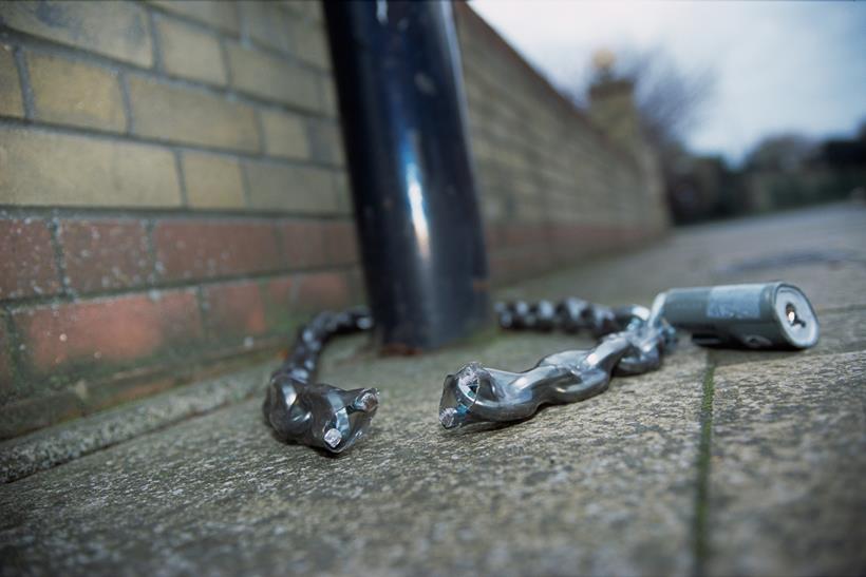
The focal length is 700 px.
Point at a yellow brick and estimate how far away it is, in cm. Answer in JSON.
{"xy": [190, 116], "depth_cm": 83.2}
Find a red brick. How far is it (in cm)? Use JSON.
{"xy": [106, 330], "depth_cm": 71.3}
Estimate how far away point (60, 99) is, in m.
0.69
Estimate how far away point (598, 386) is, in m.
0.57
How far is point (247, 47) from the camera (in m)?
0.93
